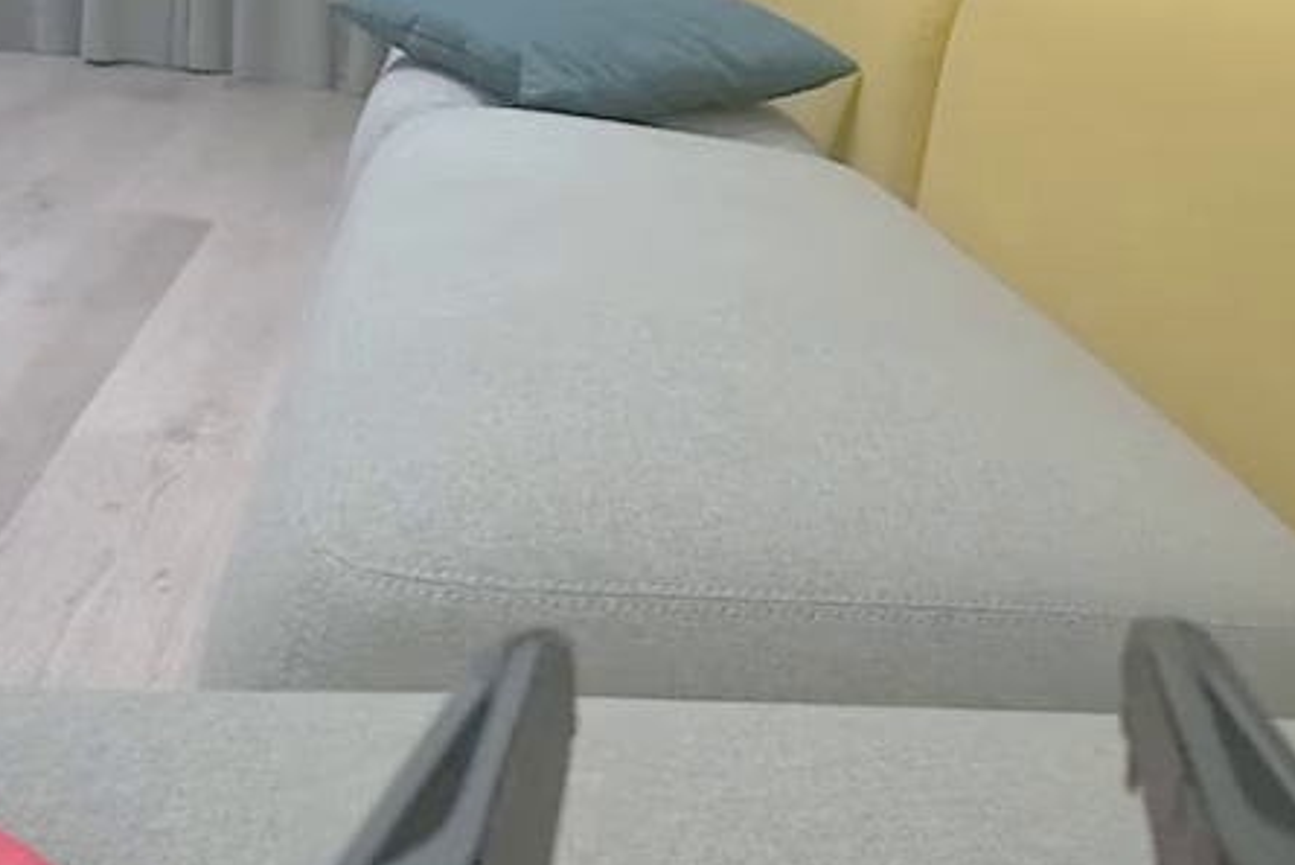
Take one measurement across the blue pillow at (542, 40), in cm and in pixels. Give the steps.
Real size ≈ 53.3 cm
Endpoints: (385, 40), (825, 40)
Size in the image = 825 − 385 = 440 px
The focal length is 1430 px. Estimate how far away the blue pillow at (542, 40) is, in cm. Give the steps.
Depth = focal length × real size / size in the image = 1430 × 53.3 / 440 = 173.2 cm
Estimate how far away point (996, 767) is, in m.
0.452
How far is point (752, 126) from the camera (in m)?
1.771
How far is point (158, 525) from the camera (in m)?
1.278
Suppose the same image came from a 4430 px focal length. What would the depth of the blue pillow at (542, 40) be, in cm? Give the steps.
Depth = focal length × real size / size in the image = 4430 × 53.3 / 440 = 536.6 cm
